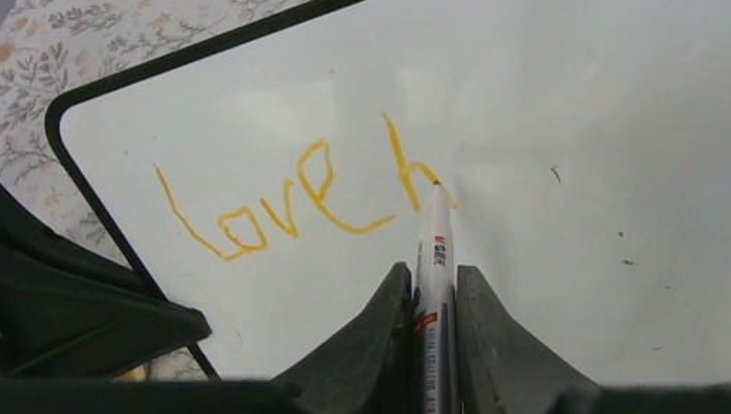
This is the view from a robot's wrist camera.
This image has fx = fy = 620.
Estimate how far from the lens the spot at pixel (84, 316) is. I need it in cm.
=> About 28.3 cm.
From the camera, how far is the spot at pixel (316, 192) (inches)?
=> About 9.7 in.
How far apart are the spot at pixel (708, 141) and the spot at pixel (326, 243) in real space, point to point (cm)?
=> About 15.1 cm.
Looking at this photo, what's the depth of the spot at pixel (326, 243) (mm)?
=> About 258 mm.
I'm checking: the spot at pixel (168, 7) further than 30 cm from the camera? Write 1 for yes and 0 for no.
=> 1
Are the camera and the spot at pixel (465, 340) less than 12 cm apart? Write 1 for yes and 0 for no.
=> 1
